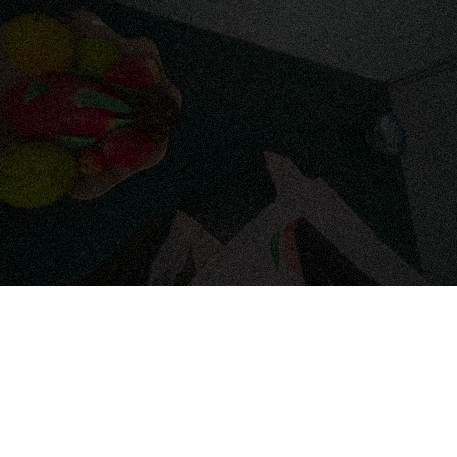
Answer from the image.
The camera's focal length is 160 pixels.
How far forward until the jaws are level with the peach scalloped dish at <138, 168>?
approx. 0.135 m
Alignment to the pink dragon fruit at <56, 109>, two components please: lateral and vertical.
left: 0.197 m; up: 0.033 m
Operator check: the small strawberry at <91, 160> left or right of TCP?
left
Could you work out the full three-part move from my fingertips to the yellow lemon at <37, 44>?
left: 0.211 m; up: 0.096 m; forward: 0.147 m
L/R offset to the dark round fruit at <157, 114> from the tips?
left: 0.092 m
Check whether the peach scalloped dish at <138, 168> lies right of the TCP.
no
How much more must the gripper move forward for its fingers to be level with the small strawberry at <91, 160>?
approx. 0.125 m
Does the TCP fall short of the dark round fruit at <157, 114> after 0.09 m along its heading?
yes
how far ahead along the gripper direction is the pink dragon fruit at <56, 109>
approx. 0.123 m
